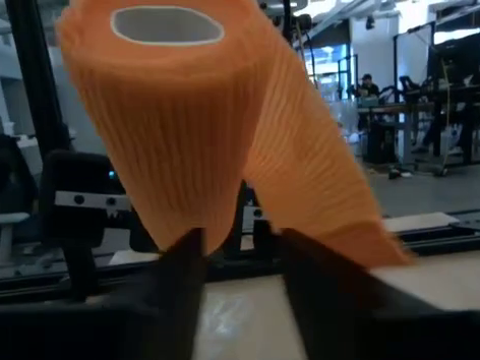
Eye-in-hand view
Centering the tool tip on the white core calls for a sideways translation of 0.02 m to the left.
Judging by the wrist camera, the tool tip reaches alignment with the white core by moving up.
